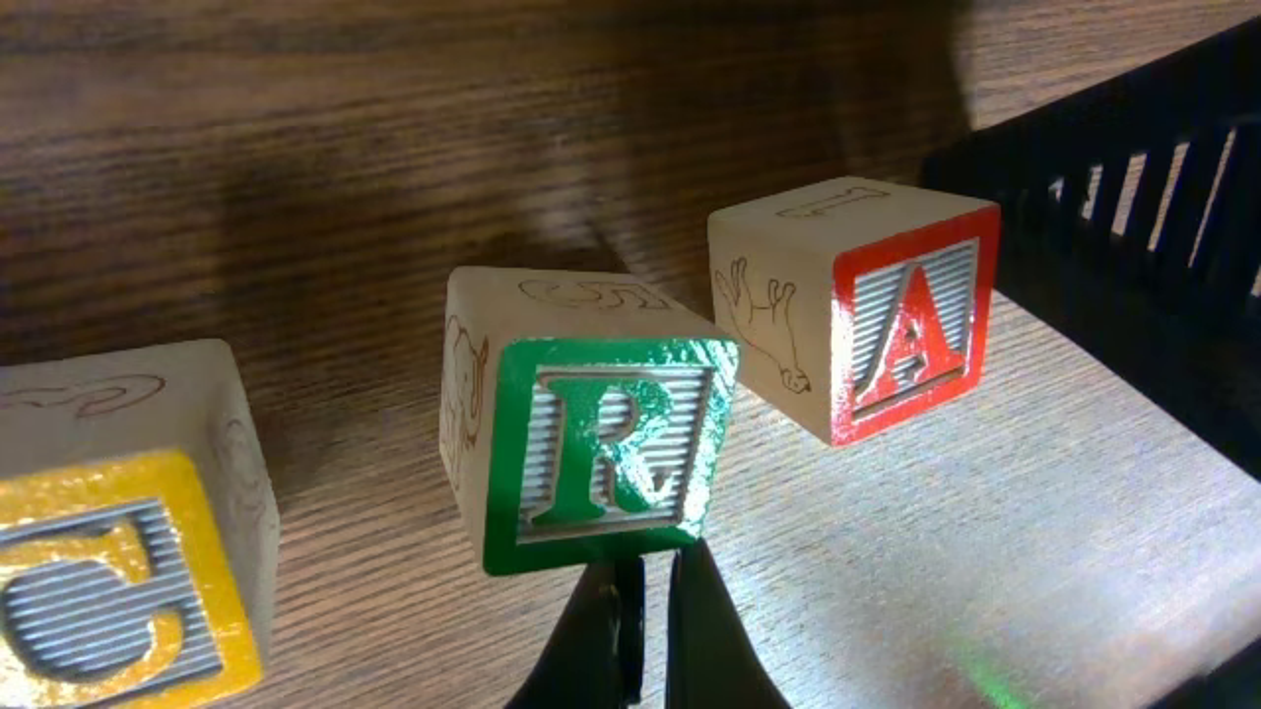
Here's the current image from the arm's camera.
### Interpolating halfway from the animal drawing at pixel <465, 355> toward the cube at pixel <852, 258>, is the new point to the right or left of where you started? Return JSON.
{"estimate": "right"}

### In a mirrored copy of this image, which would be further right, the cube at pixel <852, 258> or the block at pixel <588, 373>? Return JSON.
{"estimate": "the block"}

